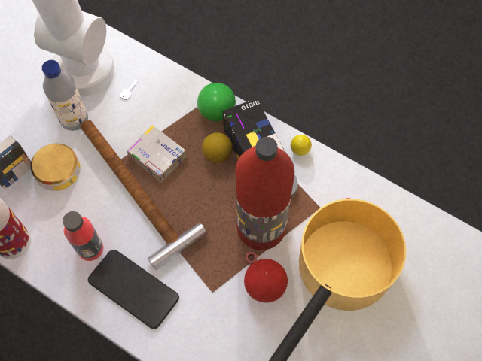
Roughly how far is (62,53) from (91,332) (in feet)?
3.32

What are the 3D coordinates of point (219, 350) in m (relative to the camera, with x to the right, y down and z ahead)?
(-0.036, 0.282, 1.105)

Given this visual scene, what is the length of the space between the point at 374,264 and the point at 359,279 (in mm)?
39

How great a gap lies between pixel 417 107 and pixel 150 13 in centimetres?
101.9

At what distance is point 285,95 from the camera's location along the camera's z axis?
228.7 centimetres

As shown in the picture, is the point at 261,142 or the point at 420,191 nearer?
the point at 261,142

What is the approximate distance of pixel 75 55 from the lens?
119.7cm

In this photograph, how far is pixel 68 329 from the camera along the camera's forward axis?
195.2 cm

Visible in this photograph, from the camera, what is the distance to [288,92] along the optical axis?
229.2cm

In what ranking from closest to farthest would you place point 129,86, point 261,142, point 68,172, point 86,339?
point 261,142, point 68,172, point 129,86, point 86,339

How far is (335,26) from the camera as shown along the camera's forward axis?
2.41 meters

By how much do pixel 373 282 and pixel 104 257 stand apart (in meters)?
0.47

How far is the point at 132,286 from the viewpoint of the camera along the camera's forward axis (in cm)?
114.3

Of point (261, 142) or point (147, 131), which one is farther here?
point (147, 131)

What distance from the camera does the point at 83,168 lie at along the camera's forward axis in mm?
1248

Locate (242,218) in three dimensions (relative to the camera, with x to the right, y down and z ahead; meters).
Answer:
(0.002, 0.062, 1.083)

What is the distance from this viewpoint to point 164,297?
1.14 m
